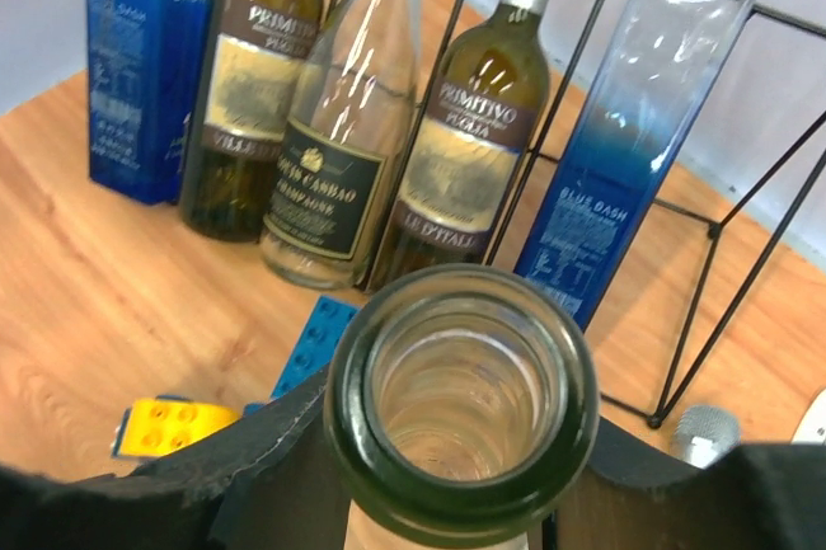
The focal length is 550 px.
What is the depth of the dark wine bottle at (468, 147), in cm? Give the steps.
True span ~ 6.7 cm
Edge pixels: (419, 132), (519, 163)
Apparent span = sqrt((519 - 419)**2 + (163 - 132)**2) = 105 px
Distance = focal length * true span / apparent span = 550 * 6.7 / 105 = 35.1 cm
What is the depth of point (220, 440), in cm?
8.7
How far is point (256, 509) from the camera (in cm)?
7.2
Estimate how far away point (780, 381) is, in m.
0.456
